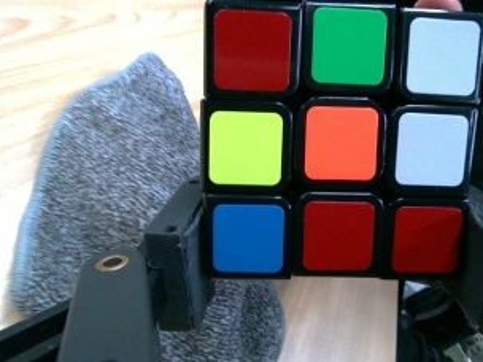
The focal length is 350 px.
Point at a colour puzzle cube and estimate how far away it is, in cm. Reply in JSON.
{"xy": [340, 103], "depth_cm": 7.8}
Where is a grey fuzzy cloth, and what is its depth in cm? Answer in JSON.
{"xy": [119, 157], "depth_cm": 18.8}
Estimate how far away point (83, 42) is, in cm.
25.6
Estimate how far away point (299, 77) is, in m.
0.078
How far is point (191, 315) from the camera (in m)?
0.078
